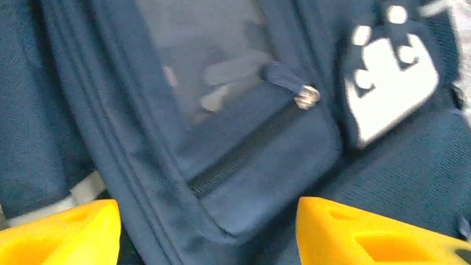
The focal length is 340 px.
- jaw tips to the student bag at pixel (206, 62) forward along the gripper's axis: 109 millimetres
